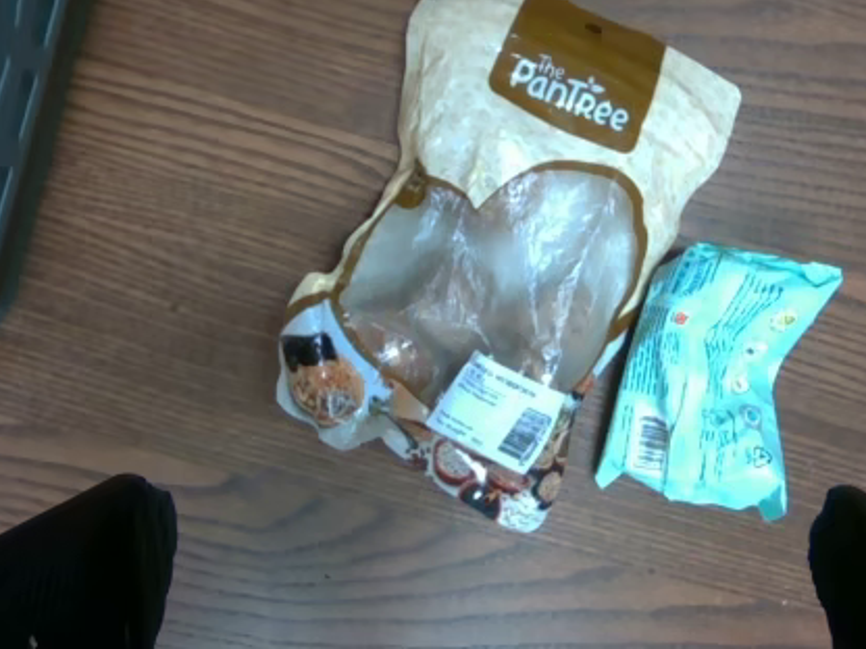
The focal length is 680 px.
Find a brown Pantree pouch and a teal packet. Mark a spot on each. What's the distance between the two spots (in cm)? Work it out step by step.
Brown Pantree pouch: at (450, 338), depth ≈ 27.6 cm
Teal packet: at (737, 298), depth ≈ 28.6 cm
Gap across the image ≈ 12.2 cm
Depth gap = 28.6 - 27.6 = 1.0 cm
Straight-line distance = √(gap across the image² + depth gap²) = √(12.2² + 1.0²) = 12.2 cm
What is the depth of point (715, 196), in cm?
32.2
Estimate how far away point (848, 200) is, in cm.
32.7
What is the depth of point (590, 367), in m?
0.293
